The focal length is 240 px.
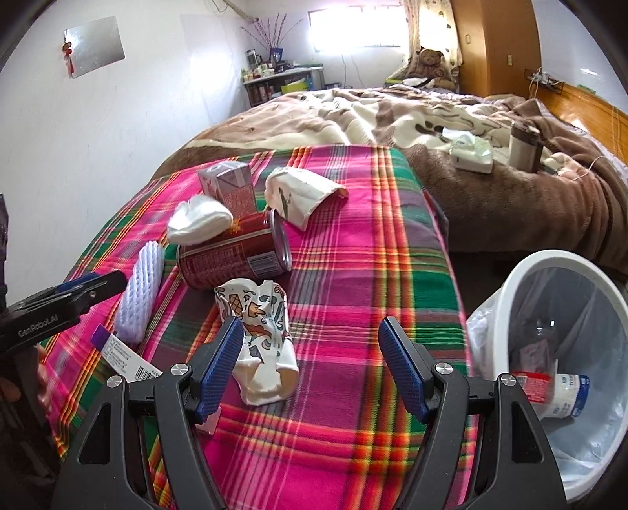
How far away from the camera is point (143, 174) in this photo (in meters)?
1.13

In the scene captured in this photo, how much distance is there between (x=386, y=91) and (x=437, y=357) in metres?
1.45

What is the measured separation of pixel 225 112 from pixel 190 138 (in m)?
0.50

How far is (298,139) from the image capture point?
1.973 ft

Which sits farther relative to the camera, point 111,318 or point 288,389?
point 111,318

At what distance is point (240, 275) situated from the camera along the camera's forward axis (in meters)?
0.17

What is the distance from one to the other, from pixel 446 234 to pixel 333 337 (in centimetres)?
37.6

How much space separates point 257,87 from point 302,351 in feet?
8.36

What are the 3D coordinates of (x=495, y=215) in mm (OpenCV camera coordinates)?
(372, -89, 369)

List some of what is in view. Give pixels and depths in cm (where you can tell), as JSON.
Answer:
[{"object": "brown blanket", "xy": [487, 206], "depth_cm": 37.0}, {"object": "flask", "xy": [523, 147]}, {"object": "tissue packet", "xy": [471, 155], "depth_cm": 37.9}, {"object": "white lined bin", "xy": [561, 305]}, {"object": "crushed patterned paper cup", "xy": [263, 337], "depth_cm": 13.6}, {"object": "crumpled white cup", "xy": [302, 191], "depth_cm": 22.6}]

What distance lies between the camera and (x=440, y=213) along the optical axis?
0.40 m

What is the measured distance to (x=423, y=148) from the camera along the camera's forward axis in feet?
1.52

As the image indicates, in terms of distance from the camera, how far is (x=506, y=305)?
0.429 ft

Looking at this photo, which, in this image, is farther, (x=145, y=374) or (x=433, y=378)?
(x=145, y=374)

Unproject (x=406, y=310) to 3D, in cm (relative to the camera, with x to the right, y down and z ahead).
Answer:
(6.7, 3.4, 15.2)

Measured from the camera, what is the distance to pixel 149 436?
106 mm

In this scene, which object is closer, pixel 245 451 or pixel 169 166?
pixel 245 451

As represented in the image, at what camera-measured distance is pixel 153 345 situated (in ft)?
0.54
